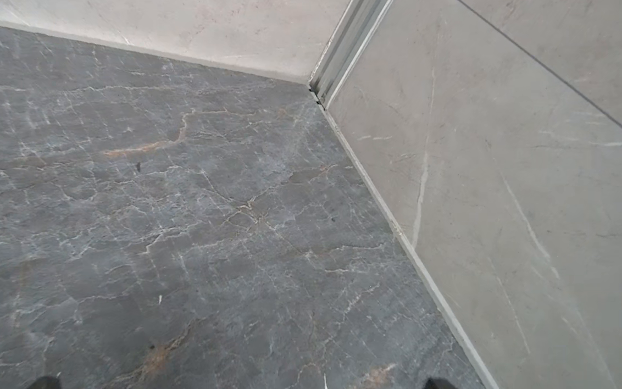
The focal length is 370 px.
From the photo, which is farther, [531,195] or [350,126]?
[350,126]

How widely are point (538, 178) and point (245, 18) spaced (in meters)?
0.371

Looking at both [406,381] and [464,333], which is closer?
[406,381]

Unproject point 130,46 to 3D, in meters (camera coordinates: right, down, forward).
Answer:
(-0.229, -0.175, 0.430)

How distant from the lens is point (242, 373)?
0.241 m

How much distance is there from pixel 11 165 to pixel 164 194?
0.115m

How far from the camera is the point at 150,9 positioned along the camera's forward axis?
415 mm

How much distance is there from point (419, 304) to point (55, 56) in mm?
420

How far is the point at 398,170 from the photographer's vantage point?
502 mm

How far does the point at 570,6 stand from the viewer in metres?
0.369

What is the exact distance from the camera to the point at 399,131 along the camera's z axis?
1.646 ft

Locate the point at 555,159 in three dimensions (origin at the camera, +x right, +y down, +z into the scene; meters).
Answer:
(0.215, -0.030, 0.379)

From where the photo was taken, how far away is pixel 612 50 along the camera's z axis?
1.146 feet

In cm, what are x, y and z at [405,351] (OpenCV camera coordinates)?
(7.2, 11.8, 32.1)

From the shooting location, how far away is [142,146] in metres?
0.318

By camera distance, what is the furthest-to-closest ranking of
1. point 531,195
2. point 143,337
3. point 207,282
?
1. point 531,195
2. point 207,282
3. point 143,337

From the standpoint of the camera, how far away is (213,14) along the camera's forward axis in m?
0.454

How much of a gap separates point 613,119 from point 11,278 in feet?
1.519

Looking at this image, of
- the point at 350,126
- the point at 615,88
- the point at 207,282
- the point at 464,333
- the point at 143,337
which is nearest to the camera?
the point at 143,337

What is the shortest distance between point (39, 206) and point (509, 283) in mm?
425

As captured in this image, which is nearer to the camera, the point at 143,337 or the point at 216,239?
the point at 143,337

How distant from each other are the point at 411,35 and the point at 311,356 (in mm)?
385

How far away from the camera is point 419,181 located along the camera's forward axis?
0.482 metres
